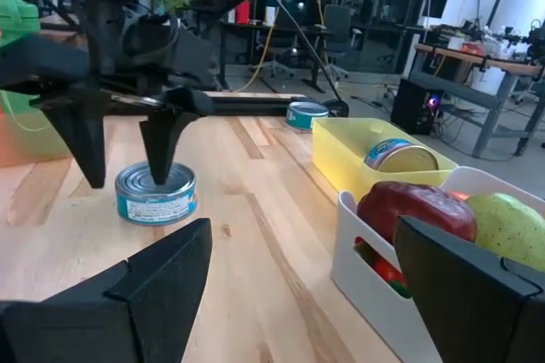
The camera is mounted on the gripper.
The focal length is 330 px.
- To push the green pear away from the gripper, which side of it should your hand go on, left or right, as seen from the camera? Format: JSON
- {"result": "left"}
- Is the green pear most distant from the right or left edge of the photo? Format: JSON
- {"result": "left"}
